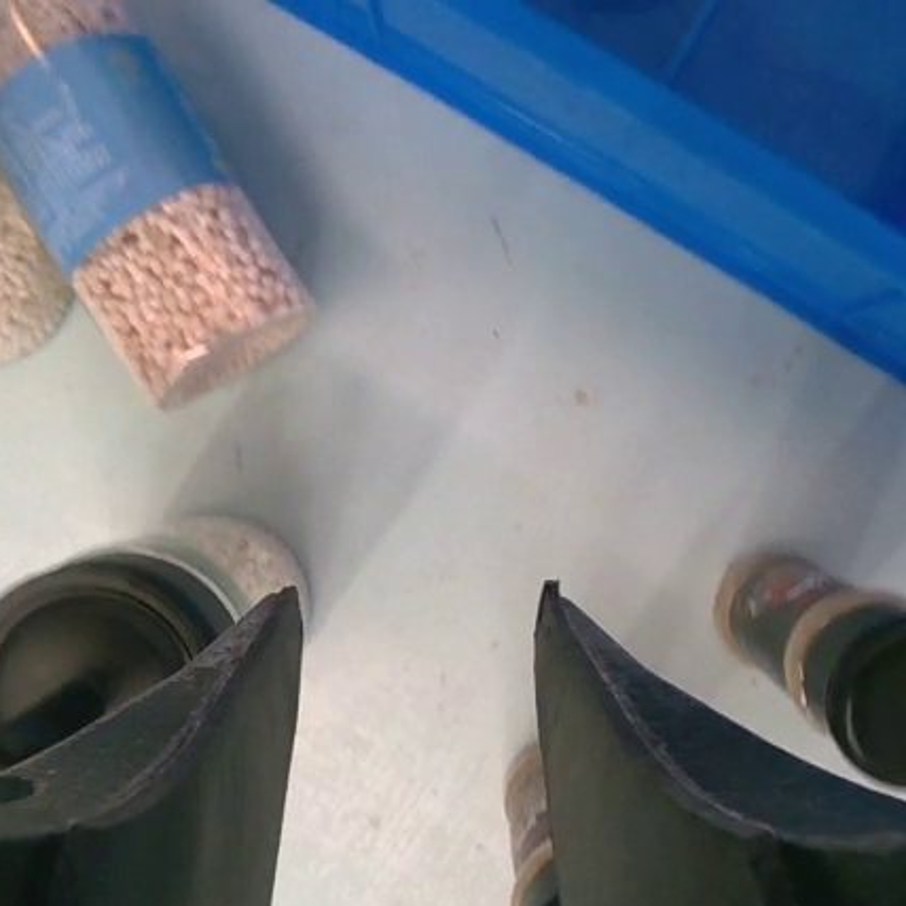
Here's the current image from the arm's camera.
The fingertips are 16 centimeters off the work surface.
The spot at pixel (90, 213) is 6 centimeters above the work surface.
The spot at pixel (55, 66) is 6 centimeters above the work surface.
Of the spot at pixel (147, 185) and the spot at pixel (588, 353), the spot at pixel (588, 353) is lower.
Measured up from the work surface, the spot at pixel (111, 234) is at 6 centimeters.
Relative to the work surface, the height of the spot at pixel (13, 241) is 3 centimeters.
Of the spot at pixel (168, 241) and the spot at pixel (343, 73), the spot at pixel (168, 241) is higher.
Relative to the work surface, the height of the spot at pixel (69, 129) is 6 centimeters.
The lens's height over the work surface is 30 centimeters.
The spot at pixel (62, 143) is 6 centimeters above the work surface.
